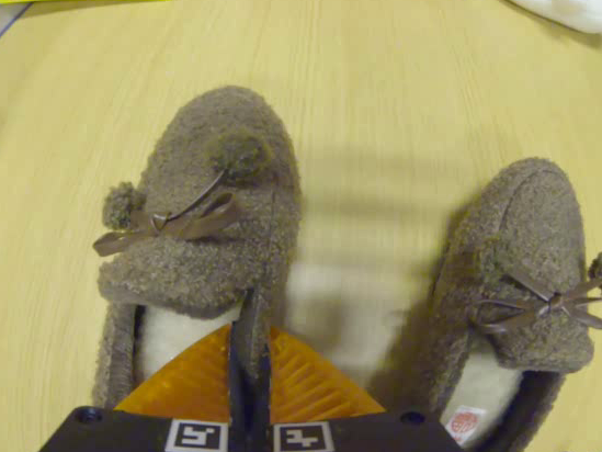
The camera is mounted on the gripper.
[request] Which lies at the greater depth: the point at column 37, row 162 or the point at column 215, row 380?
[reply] the point at column 37, row 162
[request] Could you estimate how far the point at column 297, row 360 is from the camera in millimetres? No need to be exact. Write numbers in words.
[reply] one hundred twenty-two millimetres
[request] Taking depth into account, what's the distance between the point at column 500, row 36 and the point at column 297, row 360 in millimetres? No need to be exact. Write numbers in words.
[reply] three hundred seventy-three millimetres
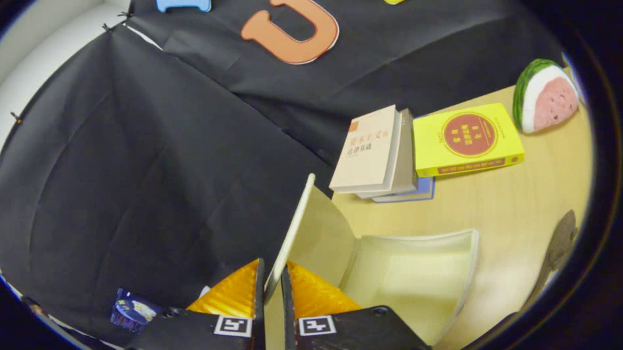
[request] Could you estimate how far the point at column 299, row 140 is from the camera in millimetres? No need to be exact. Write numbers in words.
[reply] one thousand thirty-four millimetres
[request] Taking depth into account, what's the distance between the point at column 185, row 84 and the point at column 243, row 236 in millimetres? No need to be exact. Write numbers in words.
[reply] eight hundred eighty-three millimetres
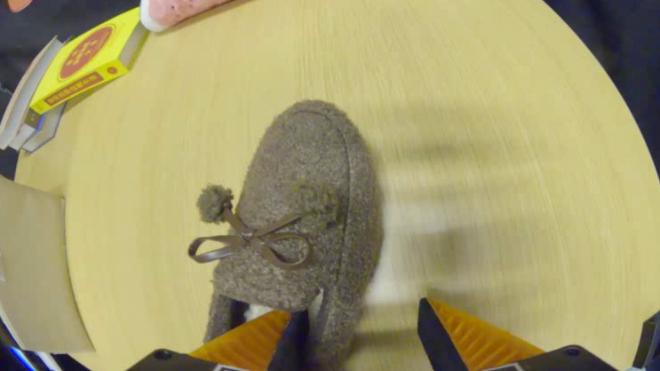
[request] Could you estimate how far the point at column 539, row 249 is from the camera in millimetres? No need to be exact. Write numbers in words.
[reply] one hundred forty-nine millimetres
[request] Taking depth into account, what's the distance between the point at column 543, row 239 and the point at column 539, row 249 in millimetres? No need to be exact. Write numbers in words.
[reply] nine millimetres
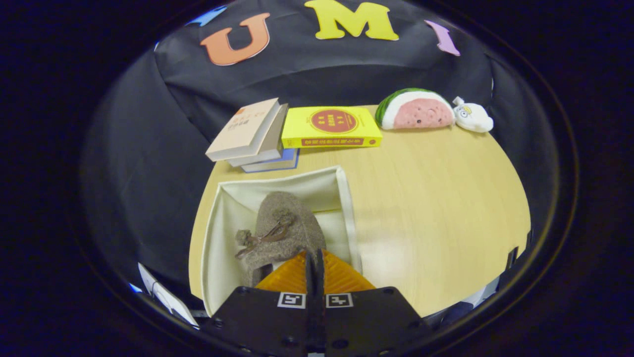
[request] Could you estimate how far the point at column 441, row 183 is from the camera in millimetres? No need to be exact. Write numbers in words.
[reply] three hundred nineteen millimetres
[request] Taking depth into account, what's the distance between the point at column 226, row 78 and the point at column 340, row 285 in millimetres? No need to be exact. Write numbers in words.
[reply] eight hundred sixty-two millimetres
